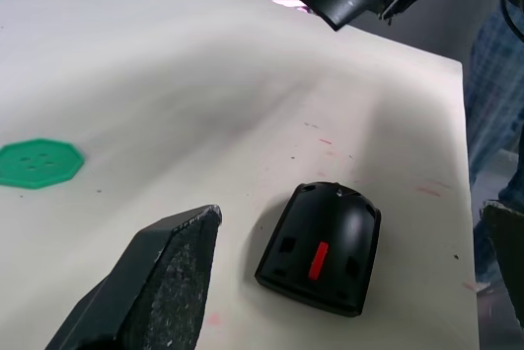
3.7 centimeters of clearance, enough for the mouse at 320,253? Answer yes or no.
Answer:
no
